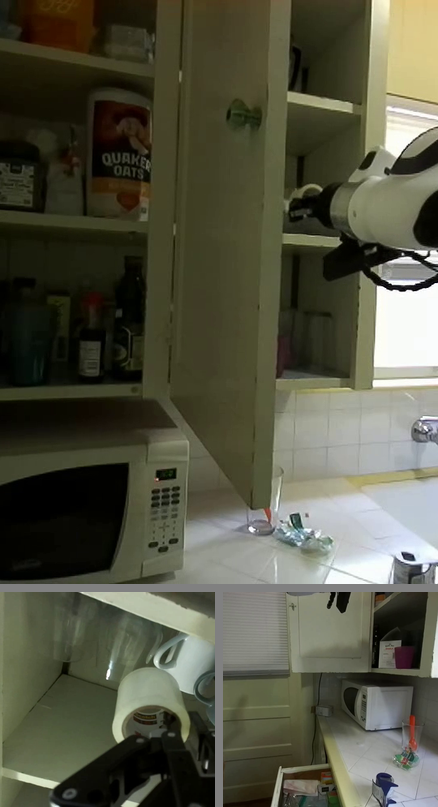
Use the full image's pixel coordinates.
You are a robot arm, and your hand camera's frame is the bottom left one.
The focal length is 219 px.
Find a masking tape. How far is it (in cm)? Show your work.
Location: (150, 685)
Endpoints: (115, 705), (184, 704)
Size in pixels = sqrt((184 - 115)^2 + (705 - 704)^2) = 69 px
Real size ≈ 5.2 cm
Depth = focal length * real size / size in pixels = 219 * 5.2 / 69 = 16.5 cm
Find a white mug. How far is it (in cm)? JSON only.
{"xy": [195, 660], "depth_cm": 32.2}
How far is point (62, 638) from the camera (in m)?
0.297
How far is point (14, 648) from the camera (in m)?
0.279
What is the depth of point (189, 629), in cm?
20.3
